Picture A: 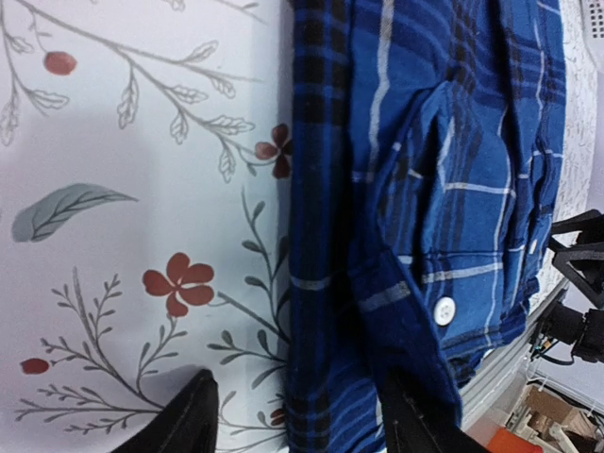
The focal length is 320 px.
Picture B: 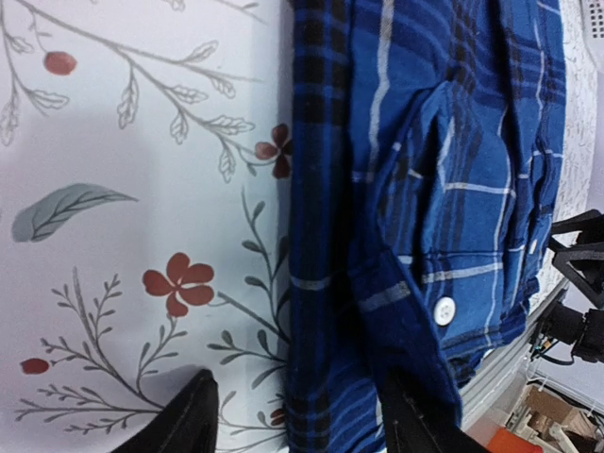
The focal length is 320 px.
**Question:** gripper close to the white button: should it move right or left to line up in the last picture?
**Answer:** right

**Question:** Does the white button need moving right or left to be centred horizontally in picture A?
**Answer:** left

